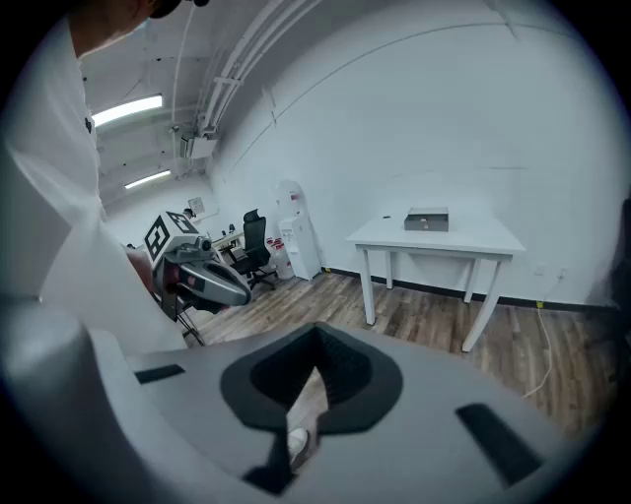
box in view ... yes
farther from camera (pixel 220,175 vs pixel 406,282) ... pixel 220,175
